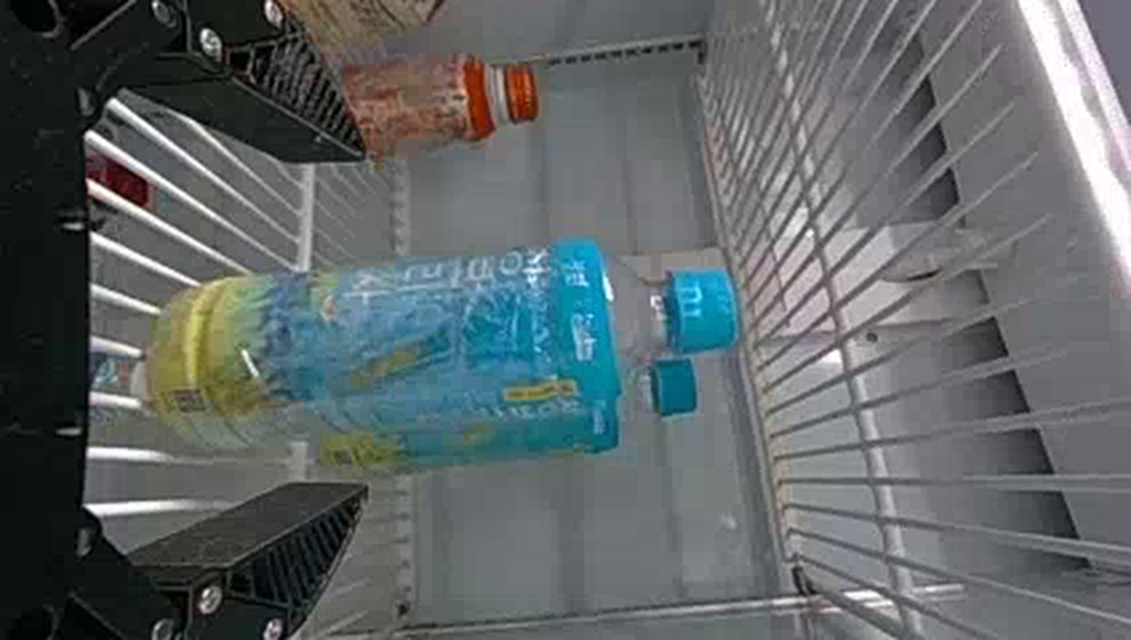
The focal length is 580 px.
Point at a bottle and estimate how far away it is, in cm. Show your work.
Position in the image: (430, 100)
Opposite edges: (433, 56), (451, 142)
Size in the image = √((451 - 433)² + (142 - 56)²) = 88 px
True size ≈ 5.5 cm
Distance = focal length · true size / size in the image = 580 · 5.5 / 88 = 36.2 cm
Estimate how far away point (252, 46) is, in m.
0.125
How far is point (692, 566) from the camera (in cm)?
43.9
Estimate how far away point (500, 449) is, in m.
0.303
